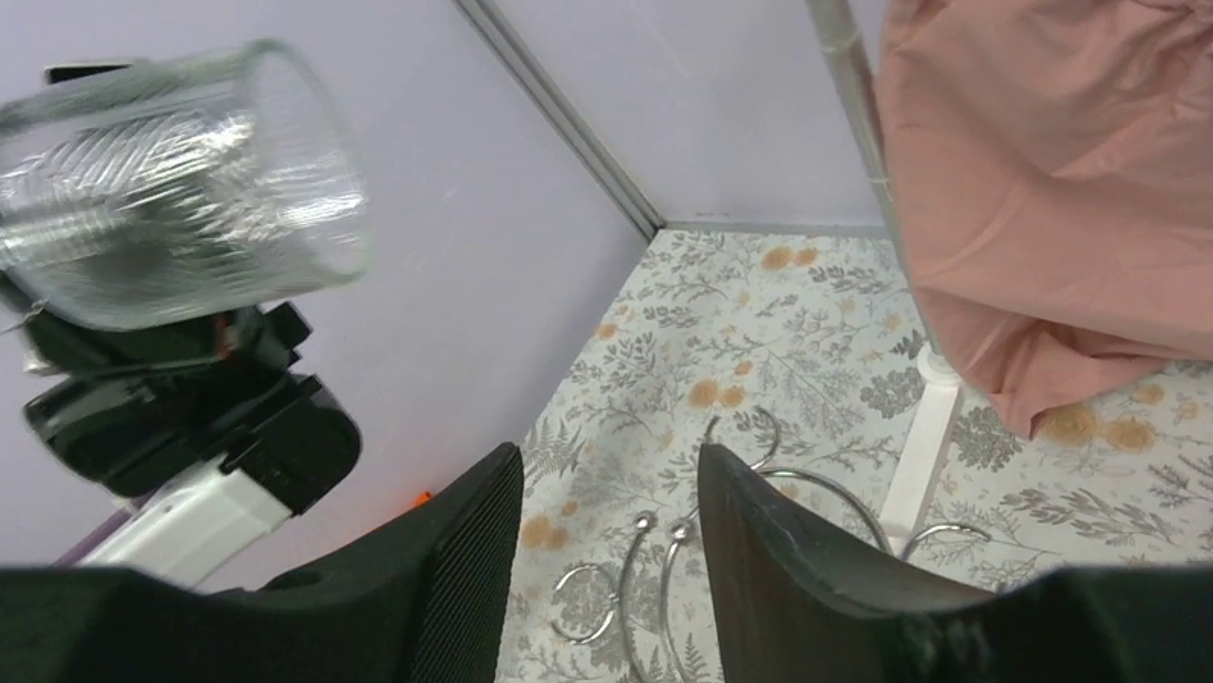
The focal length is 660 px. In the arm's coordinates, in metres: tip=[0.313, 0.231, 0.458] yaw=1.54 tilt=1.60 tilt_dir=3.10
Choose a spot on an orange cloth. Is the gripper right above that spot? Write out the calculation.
Orange cloth: at (1067, 105)
Spot straight below the gripper: below the picture
Gap right in the picture ~ 0.162 m
Gap up in the picture ~ 0.215 m
Picture right, in the arm's axes = (cos(yaw), sin(yaw)) = (cos(1.54), sin(1.54)) = (0.031, 1.000)
Picture up, in the arm's axes = (-sin(yaw), cos(yaw)) = (-1.000, 0.031)
Move = gap right * picture right + gap up * picture up = 0.162 * (0.031, 1.000) + 0.215 * (-1.000, 0.031) = (-0.210, 0.169) m
Goal = tip + move = (0.313, 0.231) + (-0.210, 0.169) = (0.103, 0.400) m
Length of the move = sqrt((-0.210)**2 + 0.169**2) = 0.270 m
Lined up (within 0.02 m)? 0.270 >= 0.02, so no
